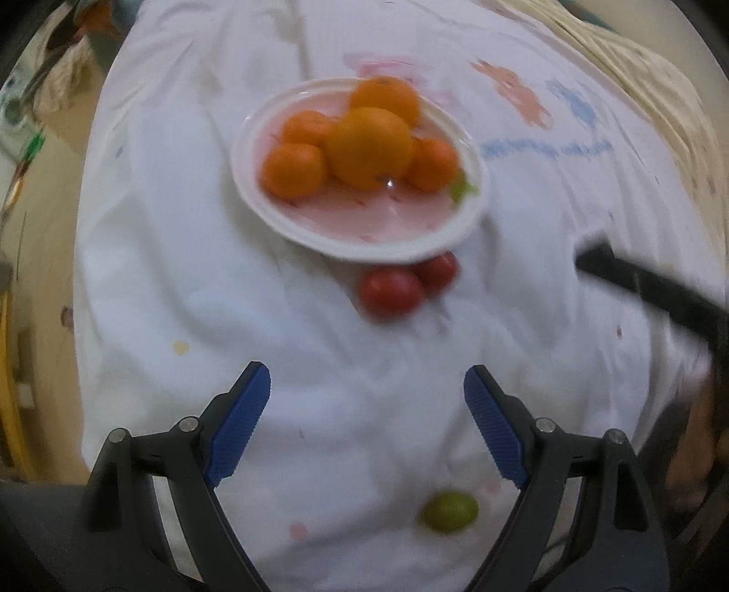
The surface at (381, 357) sits 0.168 m from the camera.
The 3D distance between the surface at (319, 405) and the surface at (381, 357) comes to 0.047 m.
Of the surface at (528, 96) and the surface at (160, 257), the lower depth value goes to the surface at (160, 257).
The additional distance from the camera to the surface at (365, 238), beyond the surface at (319, 405), is 0.032 m.
Taking depth into account, the surface at (183, 340) and the surface at (160, 257) are 0.056 m apart.
